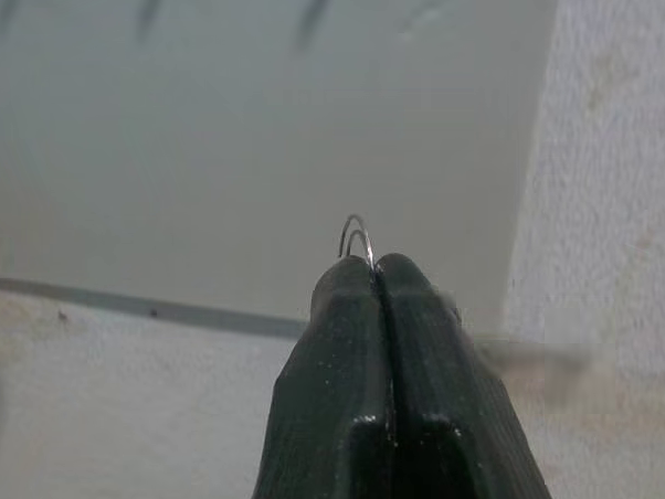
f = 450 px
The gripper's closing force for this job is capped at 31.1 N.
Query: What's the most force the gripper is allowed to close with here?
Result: The closing force is capped at 31.1 N.
Query: Check which of point 241,330 and the grey panel @ 254,134 is farther from the camera.
Result: point 241,330
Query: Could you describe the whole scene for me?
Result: A pair of dark, slightly shiny gripper fingers reaches up from the bottom of the view, with thin curved wire showing at the tips. Behind them is a smooth grey flat surface with a few dark marks along the top. Around it is a pale, textured surface with some brownish stains.
Query: which is deeper point 239,205 or point 590,35
Result: point 239,205
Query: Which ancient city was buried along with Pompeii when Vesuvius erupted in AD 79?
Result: Herculaneum
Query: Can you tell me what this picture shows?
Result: Two dark gripper fingers are pressed together with thin, curved metal wire at their tips, in front of a smooth grey panel.
